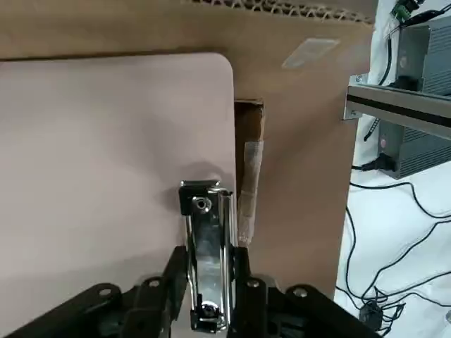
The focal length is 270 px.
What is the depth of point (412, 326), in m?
0.894
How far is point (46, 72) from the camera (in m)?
0.128
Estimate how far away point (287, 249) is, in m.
0.585
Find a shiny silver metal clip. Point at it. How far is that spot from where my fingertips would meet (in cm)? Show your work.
Where the fingertips would meet: at (212, 261), depth ≈ 15.6 cm
Shiny silver metal clip: at (206, 202), depth ≈ 13.5 cm
Forward = object depth - fingertip depth = 13.5 - 15.6 = -2.1 cm
Right of the fingertips ≈ -0.2 cm
Down from the fingertips ≈ -3.6 cm
Total distance = √(forward² + right² + down²) = √((-2.1)² + (-0.2)² + (-3.6)²) = 4.2 cm
